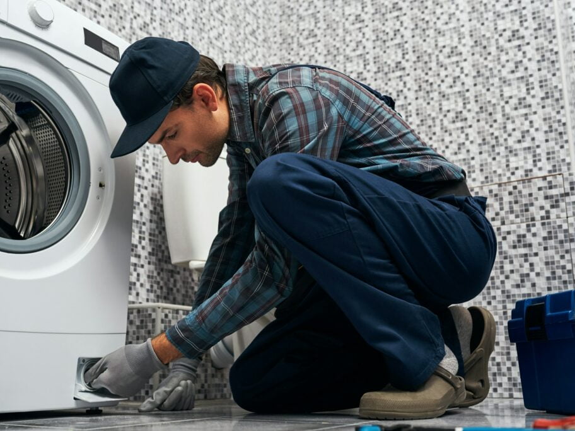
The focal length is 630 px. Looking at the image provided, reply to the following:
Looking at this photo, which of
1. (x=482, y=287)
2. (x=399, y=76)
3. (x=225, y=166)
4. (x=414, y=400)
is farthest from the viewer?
(x=399, y=76)

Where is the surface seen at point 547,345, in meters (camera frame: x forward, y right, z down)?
(1.25, 0.52, 0.26)

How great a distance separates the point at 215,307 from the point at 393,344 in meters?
0.35

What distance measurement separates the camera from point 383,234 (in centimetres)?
116

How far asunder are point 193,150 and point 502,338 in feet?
3.61

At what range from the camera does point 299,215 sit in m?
1.14

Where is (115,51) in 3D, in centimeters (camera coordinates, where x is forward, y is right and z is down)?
(155, -42, -40)

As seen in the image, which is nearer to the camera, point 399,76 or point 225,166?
point 225,166

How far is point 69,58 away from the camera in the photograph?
1.42 metres

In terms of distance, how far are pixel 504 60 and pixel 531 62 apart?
0.31 feet

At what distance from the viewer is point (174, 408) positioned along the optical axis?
1417mm

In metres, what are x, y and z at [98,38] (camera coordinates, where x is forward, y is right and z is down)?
(1.51, -0.45, -0.42)

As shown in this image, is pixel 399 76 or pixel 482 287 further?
pixel 399 76

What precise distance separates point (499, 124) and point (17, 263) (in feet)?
5.49

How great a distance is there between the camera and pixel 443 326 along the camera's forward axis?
1295mm

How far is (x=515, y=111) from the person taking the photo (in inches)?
87.6

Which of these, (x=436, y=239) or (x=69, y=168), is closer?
(x=436, y=239)

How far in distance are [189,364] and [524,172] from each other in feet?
4.37

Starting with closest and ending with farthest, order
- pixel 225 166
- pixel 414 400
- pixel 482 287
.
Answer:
pixel 414 400 < pixel 482 287 < pixel 225 166

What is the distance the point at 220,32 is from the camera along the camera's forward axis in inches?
100

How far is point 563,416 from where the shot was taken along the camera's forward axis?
1207mm

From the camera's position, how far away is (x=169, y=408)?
1.41 meters

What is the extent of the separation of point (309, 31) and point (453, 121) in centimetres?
83
